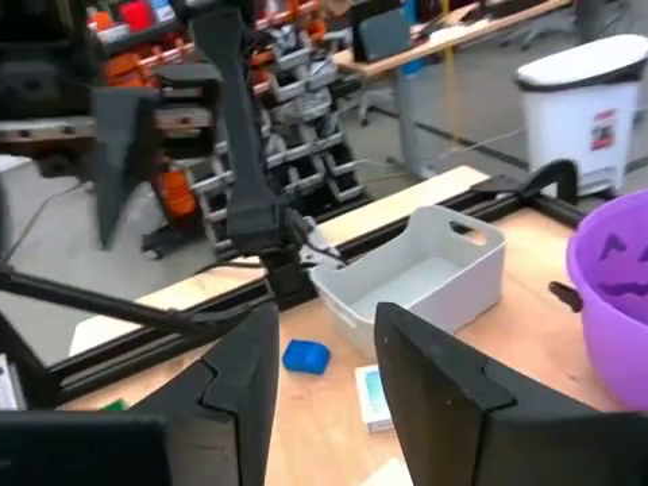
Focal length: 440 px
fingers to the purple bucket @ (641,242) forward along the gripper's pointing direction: 10.5 in
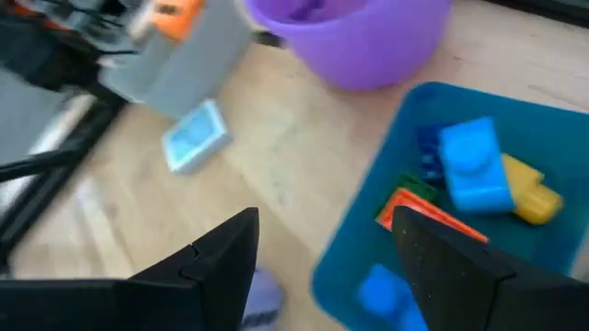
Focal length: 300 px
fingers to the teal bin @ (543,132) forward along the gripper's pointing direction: 3.8 in
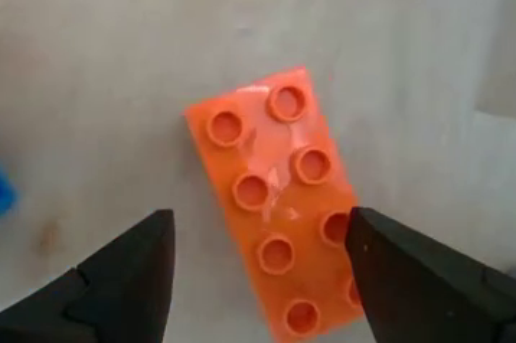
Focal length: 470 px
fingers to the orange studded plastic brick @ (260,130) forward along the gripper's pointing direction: 0.5 in
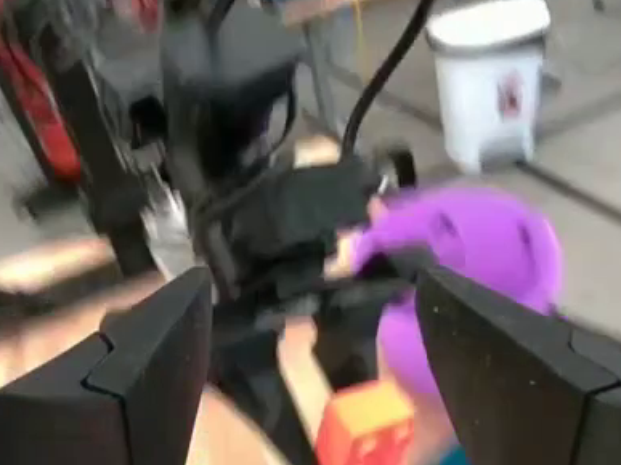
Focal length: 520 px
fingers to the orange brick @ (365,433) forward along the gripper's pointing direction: 2.4 in
